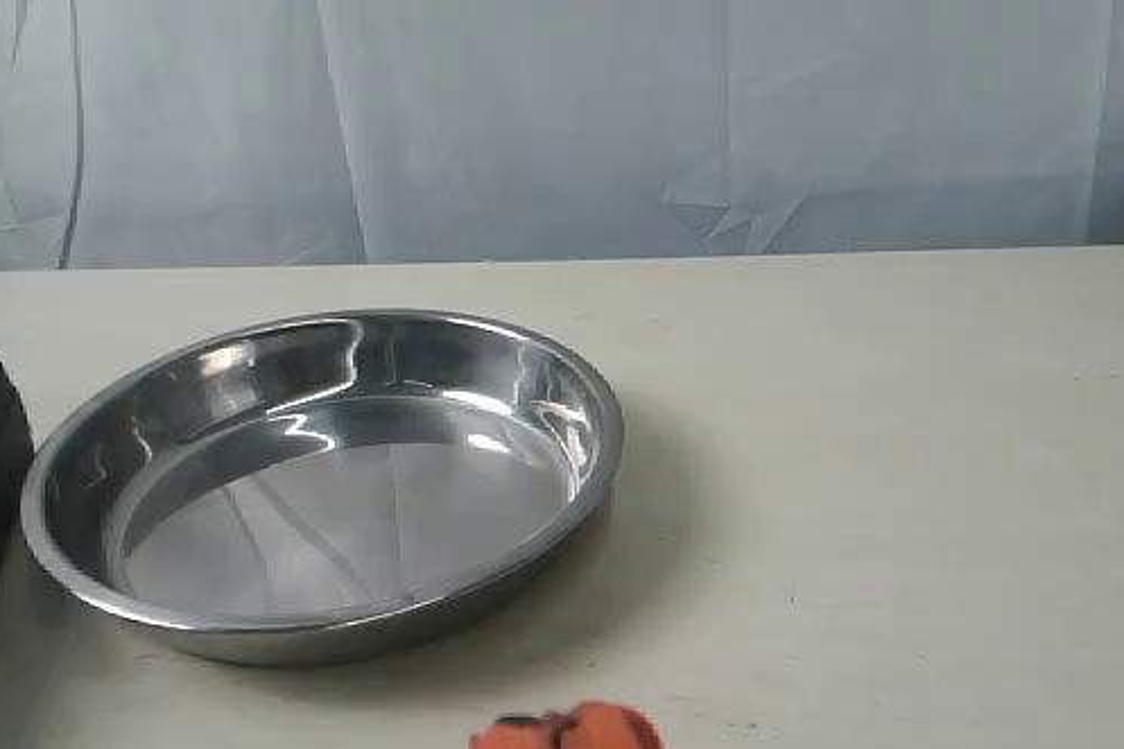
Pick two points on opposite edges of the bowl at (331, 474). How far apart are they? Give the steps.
Physical size ≈ 22.3 cm
Edge pixels: (32, 551), (619, 420)
Size in pixels = sqrt((619 - 32)^2 + (551 - 420)^2) = 601 px
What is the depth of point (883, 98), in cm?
69.2
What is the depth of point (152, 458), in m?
0.496
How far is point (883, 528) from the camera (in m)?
0.446
